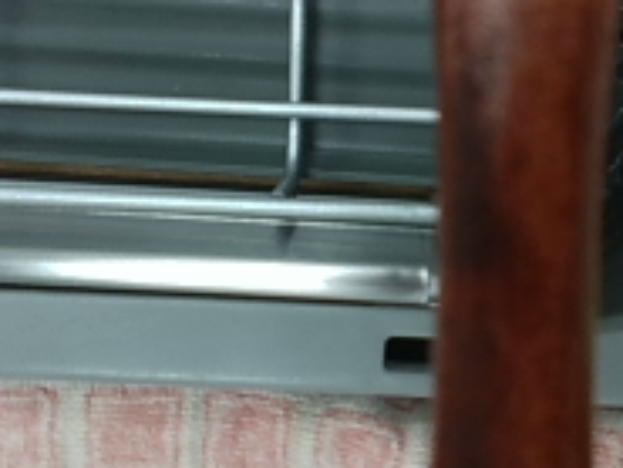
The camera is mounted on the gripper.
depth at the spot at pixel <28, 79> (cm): 26
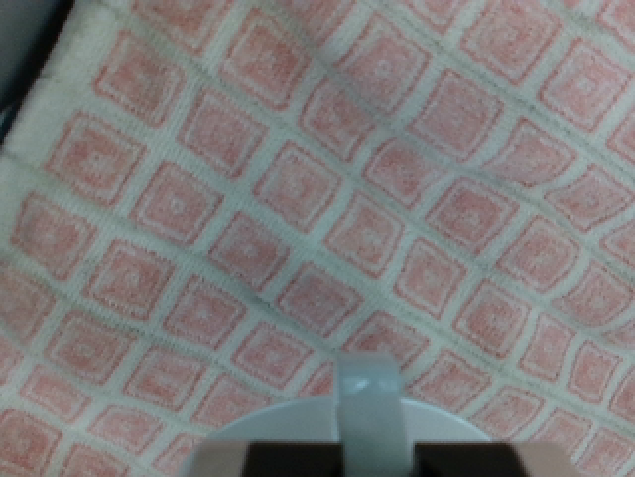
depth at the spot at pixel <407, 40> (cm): 14
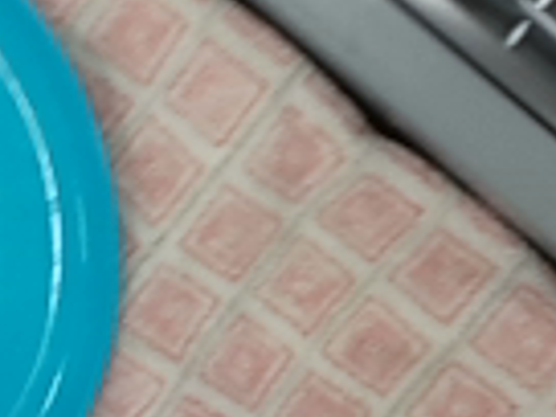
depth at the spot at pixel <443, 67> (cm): 24
